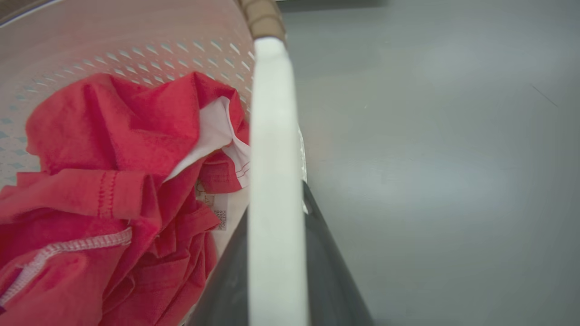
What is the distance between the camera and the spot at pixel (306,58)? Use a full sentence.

The spot at pixel (306,58) is at a depth of 0.344 m.

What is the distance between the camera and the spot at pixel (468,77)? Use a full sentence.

The spot at pixel (468,77) is at a depth of 0.320 m.

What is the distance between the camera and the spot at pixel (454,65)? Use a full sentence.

The spot at pixel (454,65) is at a depth of 0.327 m.

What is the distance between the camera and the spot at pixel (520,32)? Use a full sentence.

The spot at pixel (520,32) is at a depth of 0.305 m.

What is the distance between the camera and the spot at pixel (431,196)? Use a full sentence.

The spot at pixel (431,196) is at a depth of 0.243 m.

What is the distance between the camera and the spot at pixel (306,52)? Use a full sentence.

The spot at pixel (306,52) is at a depth of 0.346 m.

